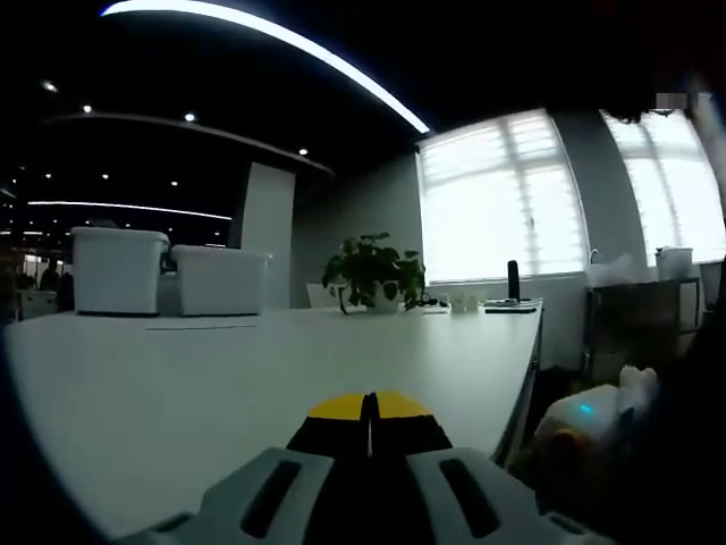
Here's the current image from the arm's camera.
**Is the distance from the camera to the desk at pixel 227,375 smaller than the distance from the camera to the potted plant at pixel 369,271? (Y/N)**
Y

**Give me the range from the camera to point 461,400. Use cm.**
14.4 centimeters

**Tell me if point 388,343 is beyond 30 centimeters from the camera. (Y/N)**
Y

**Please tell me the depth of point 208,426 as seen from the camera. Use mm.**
96 millimeters

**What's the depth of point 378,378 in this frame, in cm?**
20.7 centimeters

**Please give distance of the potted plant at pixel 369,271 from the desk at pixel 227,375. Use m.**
0.758 meters

